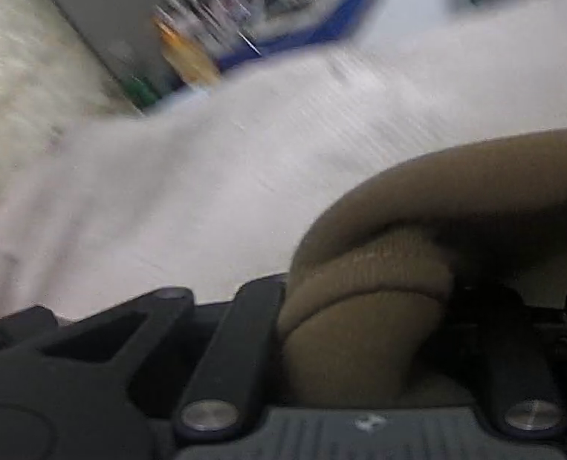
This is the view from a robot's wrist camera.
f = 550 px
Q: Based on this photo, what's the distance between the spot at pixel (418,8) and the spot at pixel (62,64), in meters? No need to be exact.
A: 0.72 m.
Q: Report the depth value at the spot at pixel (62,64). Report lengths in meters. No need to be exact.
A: 0.94 m.
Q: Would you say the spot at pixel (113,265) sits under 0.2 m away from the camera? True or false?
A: False.
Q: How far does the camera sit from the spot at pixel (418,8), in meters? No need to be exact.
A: 1.03 m.
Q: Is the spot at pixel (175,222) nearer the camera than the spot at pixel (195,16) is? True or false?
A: True.
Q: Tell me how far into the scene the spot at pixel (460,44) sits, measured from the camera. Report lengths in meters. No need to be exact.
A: 0.38 m.
